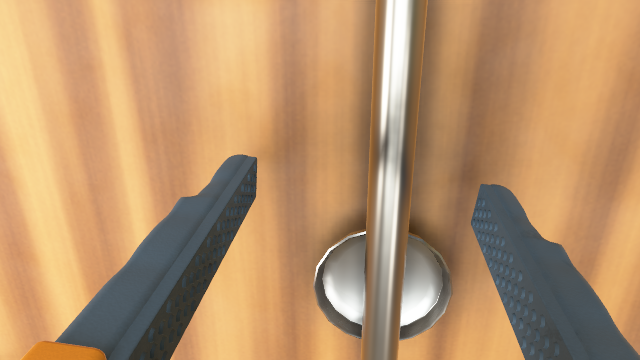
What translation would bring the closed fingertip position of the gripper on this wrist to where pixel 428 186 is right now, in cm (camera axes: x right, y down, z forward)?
(2.9, -0.1, 2.1)

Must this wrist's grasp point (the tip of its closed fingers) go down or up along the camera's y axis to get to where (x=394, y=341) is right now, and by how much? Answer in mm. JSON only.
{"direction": "down", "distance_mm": 63}

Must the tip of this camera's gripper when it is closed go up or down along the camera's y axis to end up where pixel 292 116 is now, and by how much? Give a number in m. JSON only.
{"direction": "up", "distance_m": 0.029}

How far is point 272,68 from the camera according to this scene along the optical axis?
174mm

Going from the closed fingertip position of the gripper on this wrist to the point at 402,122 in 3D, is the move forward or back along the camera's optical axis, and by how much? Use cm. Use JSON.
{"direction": "back", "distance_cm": 2.0}

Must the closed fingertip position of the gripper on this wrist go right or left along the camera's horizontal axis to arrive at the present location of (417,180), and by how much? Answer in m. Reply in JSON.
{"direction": "right", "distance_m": 0.024}

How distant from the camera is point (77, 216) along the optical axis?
0.21 metres

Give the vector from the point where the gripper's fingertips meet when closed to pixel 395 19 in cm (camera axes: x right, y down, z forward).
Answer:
(0.6, -5.2, -3.2)

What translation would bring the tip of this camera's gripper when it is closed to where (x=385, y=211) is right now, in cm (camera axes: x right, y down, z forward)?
(0.7, 0.8, -0.7)

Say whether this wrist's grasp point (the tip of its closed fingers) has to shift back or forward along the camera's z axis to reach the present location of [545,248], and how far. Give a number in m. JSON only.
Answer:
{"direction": "back", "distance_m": 0.045}

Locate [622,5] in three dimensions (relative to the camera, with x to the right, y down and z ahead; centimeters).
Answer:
(10.4, -6.0, 15.4)

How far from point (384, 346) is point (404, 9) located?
0.424 feet

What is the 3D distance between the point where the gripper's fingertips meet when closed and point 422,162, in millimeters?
32

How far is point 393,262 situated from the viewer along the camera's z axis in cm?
16.9

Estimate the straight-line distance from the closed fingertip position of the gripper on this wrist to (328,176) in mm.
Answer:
27

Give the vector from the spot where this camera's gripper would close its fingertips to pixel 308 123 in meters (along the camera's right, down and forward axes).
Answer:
(-0.021, -0.027, 0.014)

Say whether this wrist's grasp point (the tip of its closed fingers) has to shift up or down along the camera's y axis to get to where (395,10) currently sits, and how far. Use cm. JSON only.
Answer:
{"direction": "up", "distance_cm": 5.4}

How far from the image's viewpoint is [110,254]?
0.716 feet
